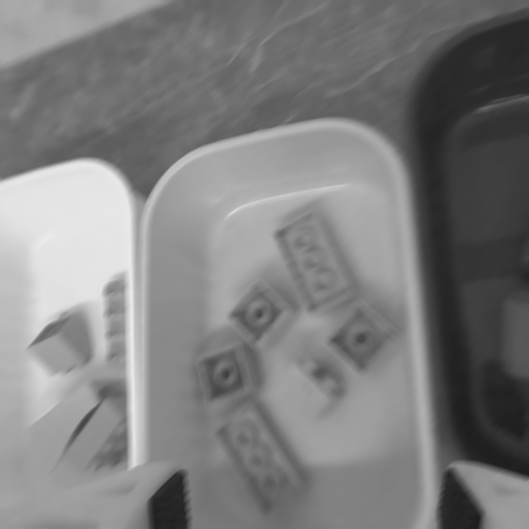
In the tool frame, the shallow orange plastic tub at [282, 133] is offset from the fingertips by 18 mm to the left, 34 mm up and 227 mm forward.
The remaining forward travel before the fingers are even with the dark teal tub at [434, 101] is 230 mm.
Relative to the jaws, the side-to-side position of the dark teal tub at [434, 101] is 68 mm to the right.
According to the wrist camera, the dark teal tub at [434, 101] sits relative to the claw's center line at 51 mm up.
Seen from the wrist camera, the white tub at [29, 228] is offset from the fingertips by 229 mm to the left.
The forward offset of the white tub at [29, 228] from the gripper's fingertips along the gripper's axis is 314 mm.
